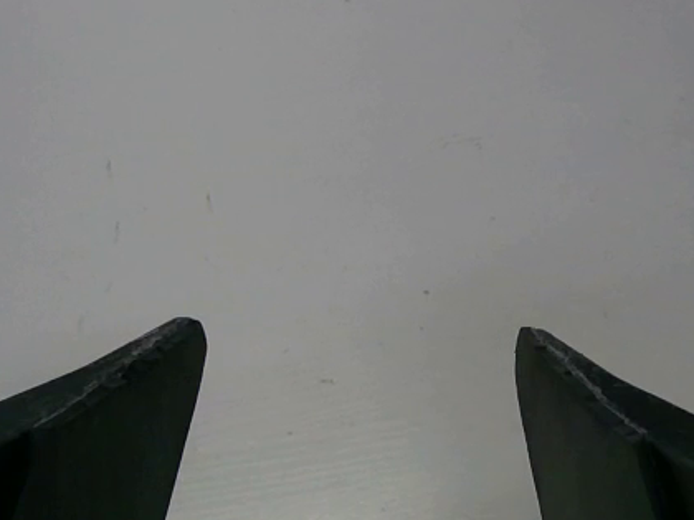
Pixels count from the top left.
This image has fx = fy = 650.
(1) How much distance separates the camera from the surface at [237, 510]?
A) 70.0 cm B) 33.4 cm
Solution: B) 33.4 cm
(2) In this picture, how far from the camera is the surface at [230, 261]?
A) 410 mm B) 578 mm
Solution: A) 410 mm
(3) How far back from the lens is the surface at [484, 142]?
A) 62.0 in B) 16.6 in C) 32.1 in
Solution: B) 16.6 in
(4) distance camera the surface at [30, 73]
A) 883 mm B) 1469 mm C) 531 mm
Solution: C) 531 mm
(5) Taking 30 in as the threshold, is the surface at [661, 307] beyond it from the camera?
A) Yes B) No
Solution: B) No
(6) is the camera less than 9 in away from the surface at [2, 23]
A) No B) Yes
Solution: A) No
